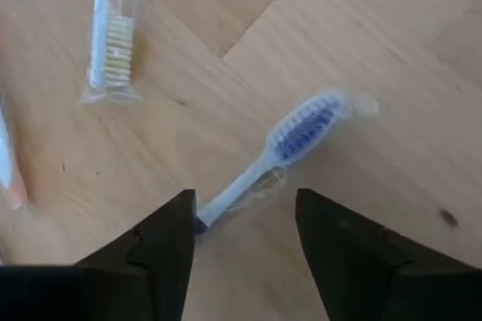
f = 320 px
Question: how far should the hand go to the side and up or down to be in front of the toothbrush seen at (301,130)
a) right 18 mm, up 24 mm b) right 18 mm, down 24 mm
Answer: a

